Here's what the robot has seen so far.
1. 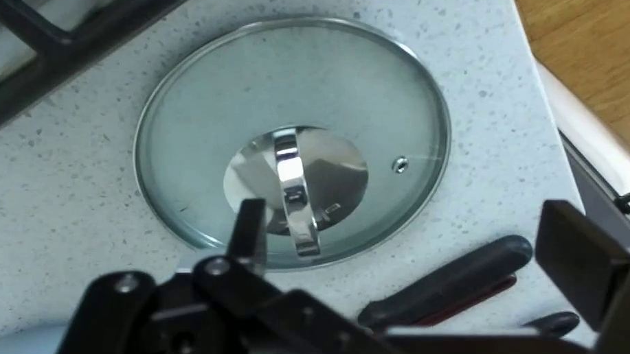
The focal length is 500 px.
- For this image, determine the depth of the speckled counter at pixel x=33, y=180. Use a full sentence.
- From the viewpoint of this photo, the speckled counter at pixel x=33, y=180 is 27.1 cm away.
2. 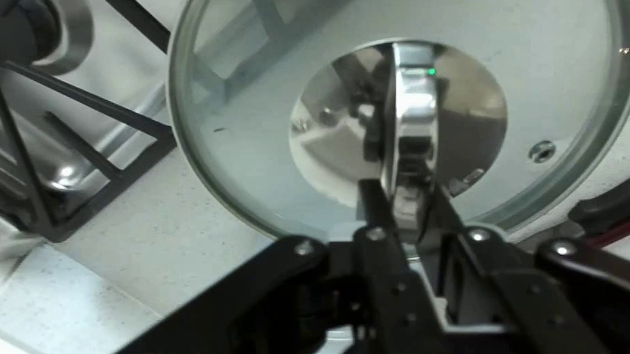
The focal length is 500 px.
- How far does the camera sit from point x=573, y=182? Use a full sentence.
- The photo places point x=573, y=182 at a depth of 22.0 cm.
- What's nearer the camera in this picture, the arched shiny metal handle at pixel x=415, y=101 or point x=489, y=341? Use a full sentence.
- When the arched shiny metal handle at pixel x=415, y=101 and point x=489, y=341 are compared by distance to the camera, the closer is point x=489, y=341.
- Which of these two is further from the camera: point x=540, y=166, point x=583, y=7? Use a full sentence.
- Looking at point x=540, y=166 and point x=583, y=7, the one further back is point x=540, y=166.
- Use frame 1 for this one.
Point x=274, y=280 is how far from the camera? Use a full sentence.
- The photo places point x=274, y=280 at a depth of 35.5 cm.
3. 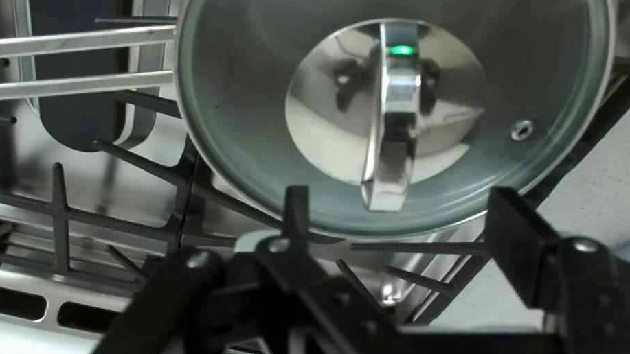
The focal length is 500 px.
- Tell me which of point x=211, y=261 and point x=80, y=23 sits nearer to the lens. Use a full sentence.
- Of point x=211, y=261 and point x=80, y=23, the shallower in depth is point x=211, y=261.
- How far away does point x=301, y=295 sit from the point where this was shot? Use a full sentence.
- Point x=301, y=295 is at a depth of 9.7 cm.
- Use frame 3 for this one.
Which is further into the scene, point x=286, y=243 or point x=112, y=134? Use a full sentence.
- Of the two, point x=286, y=243 and point x=112, y=134, the farther is point x=112, y=134.
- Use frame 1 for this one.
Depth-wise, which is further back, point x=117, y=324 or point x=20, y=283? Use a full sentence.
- In terms of distance to the camera, between point x=117, y=324 and point x=20, y=283 the larger belongs to point x=20, y=283.
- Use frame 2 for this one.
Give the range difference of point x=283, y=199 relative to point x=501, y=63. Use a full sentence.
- Subtracting the depth of point x=501, y=63 from that of point x=283, y=199 gives 3.6 cm.
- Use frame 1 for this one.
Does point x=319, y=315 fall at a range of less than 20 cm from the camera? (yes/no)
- Yes
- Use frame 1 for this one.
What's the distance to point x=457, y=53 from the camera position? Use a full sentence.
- From where the picture was taken, point x=457, y=53 is about 25.8 cm away.
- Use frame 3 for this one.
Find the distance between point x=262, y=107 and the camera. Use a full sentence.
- Point x=262, y=107 sits 20.6 cm from the camera.
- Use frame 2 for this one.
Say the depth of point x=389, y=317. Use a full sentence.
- The distance from the camera to point x=389, y=317 comes out to 9.1 cm.
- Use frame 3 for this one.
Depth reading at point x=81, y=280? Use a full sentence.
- Along the camera's viewing axis, point x=81, y=280 is 50.4 cm out.
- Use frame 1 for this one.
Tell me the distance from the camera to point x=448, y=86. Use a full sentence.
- Seen from the camera, point x=448, y=86 lies at a depth of 27.1 cm.
